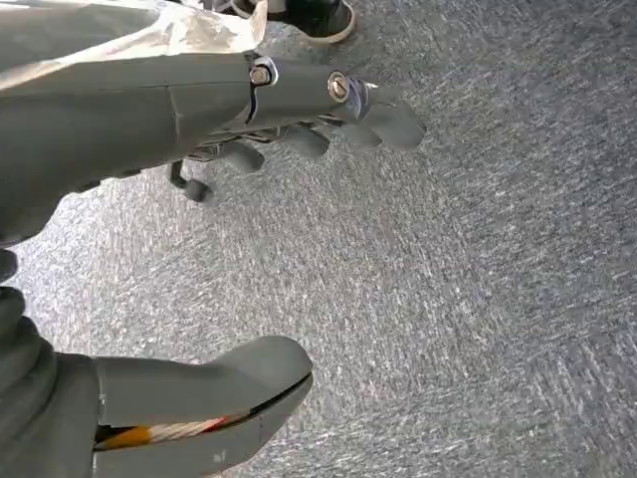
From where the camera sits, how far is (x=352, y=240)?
0.801 meters

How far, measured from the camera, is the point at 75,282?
1260 mm

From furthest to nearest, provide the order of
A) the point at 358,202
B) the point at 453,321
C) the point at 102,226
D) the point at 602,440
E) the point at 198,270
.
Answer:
1. the point at 102,226
2. the point at 198,270
3. the point at 358,202
4. the point at 453,321
5. the point at 602,440

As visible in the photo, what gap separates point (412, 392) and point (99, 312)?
896 millimetres

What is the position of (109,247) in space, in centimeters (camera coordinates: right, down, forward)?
(-59.6, 2.4, 121.9)

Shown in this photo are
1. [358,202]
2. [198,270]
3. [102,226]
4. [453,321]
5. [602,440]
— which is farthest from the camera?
[102,226]

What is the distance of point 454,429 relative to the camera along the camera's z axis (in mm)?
618

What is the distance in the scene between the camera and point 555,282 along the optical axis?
604 mm

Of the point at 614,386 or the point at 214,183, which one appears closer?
the point at 614,386

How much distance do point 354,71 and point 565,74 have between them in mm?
413

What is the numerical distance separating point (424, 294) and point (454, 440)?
8.67 inches

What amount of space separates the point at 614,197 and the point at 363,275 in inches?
15.48

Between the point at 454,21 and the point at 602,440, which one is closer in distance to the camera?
the point at 602,440

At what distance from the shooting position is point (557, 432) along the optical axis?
1.815 ft

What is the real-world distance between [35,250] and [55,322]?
33.4 cm

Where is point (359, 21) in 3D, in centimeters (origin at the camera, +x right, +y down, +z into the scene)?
(9.2, -48.7, 96.4)

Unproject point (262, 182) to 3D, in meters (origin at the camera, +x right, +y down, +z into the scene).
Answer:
(-0.127, -0.127, 0.971)

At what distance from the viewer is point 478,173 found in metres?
0.710

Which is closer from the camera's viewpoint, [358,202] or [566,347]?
[566,347]

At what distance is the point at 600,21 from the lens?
0.679 meters

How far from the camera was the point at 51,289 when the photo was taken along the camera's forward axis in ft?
4.333

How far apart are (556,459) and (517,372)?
114mm

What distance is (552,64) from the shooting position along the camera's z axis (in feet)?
2.293
